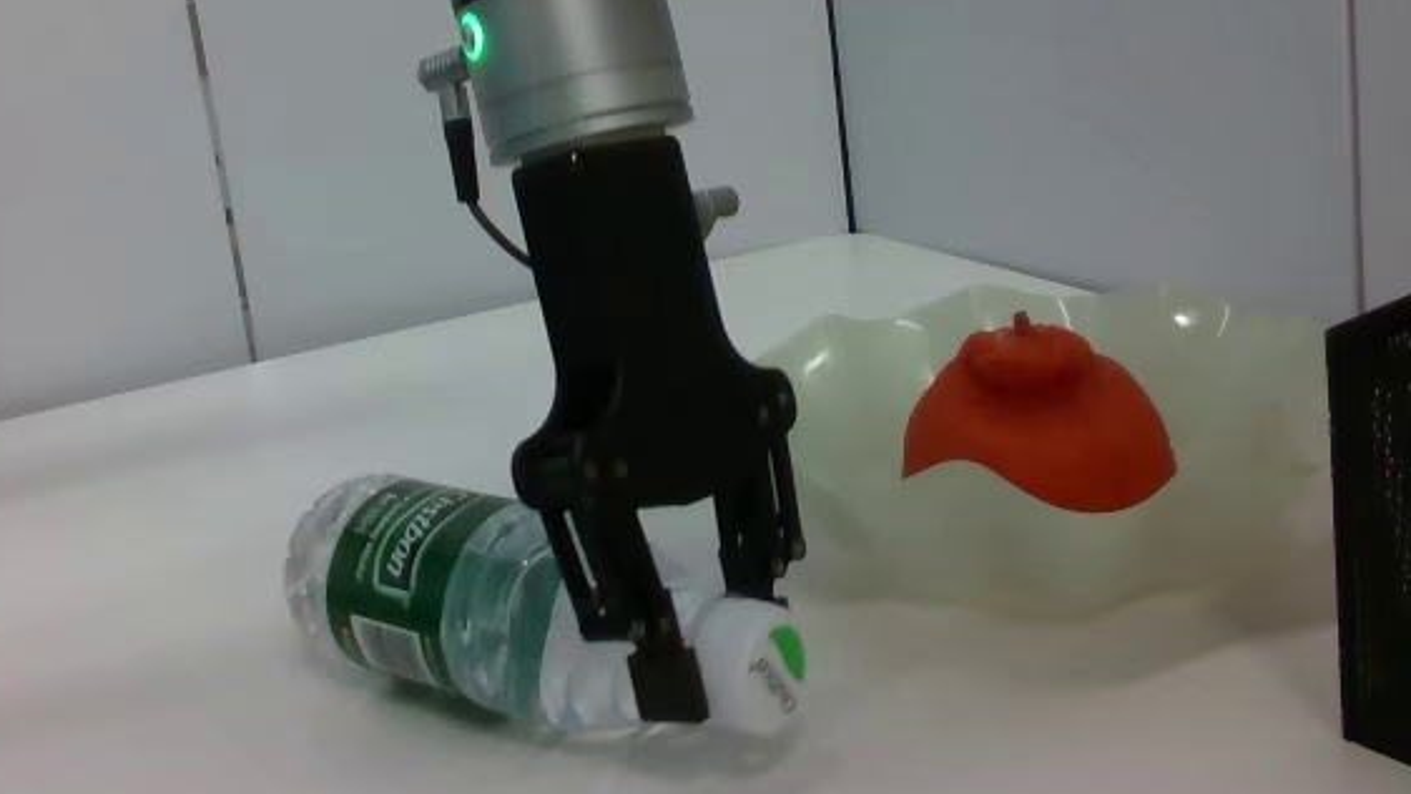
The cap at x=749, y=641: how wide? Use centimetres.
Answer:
I'd put it at 2.8 cm.
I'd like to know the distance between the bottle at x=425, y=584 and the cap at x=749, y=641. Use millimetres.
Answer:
Just about 101 mm.
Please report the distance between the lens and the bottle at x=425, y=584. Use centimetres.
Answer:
43.6 cm or so.
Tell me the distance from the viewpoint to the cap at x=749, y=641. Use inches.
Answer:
The cap at x=749, y=641 sits about 15.2 in away.
